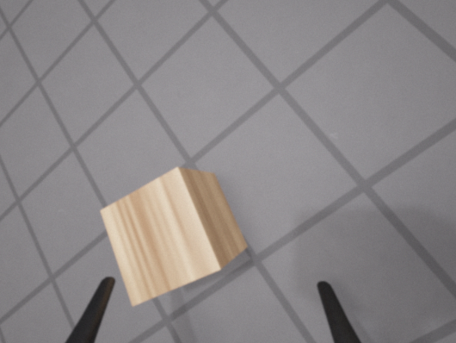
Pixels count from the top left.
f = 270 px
Prompt: Fingertips to the block seen at (x=172, y=233), what's the distance?
(a) 2.5 centimeters
(b) 4.2 centimeters
Response: (a)

Prompt: How far are the pincers' tips from the point at (x=97, y=136)?
(a) 21.5 centimeters
(b) 11.2 centimeters
(c) 5.8 centimeters
(d) 41.5 centimeters
Response: (b)

Prompt: 9 centimeters forward along the gripper axis — would that still leave it short of the point at (x=426, y=90)?
(a) Yes
(b) No
Response: (b)

Prompt: How far should the hand move laterally to line up with the point at (x=426, y=90)?
(a) 8.3 centimeters to the left
(b) 8.3 centimeters to the right
Response: (b)

